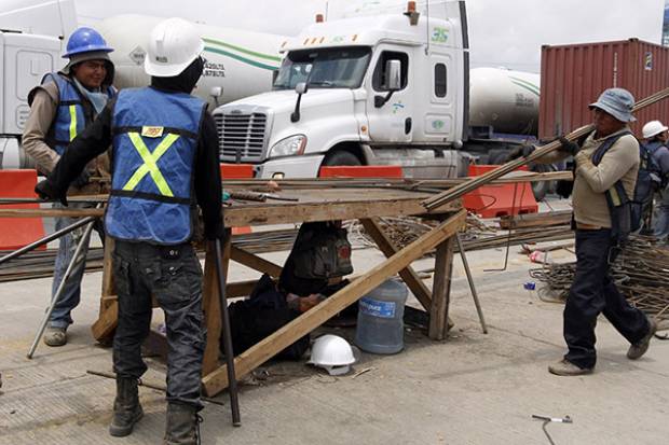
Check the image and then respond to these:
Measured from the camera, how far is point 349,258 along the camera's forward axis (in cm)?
553

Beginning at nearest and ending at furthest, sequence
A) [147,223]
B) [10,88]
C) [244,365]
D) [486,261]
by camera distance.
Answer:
[147,223] → [244,365] → [486,261] → [10,88]

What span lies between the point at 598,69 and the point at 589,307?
12.4 metres

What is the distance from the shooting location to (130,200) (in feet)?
11.9

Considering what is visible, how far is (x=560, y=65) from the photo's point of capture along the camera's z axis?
667 inches

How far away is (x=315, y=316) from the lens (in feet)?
16.0

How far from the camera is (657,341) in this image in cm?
611

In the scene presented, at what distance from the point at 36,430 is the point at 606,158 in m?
3.82

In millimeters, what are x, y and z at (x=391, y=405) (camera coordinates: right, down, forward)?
(332, 1076, 4469)

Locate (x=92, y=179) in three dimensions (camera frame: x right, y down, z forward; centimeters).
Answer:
(-164, -29, 516)

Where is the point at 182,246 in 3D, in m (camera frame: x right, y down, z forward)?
(-0.74, 0.12, 3.72)

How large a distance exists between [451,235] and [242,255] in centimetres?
162

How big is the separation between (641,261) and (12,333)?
5.64 meters

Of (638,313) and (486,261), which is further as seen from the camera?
(486,261)

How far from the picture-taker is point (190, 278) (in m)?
3.74

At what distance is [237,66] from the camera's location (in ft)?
55.7

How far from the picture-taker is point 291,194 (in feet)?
18.1

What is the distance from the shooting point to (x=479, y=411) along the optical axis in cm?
443

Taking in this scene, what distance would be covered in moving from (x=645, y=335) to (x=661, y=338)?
820 millimetres

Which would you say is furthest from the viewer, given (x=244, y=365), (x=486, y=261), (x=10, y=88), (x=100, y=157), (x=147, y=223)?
(x=10, y=88)

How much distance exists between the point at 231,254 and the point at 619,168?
279 centimetres

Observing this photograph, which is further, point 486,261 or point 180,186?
point 486,261
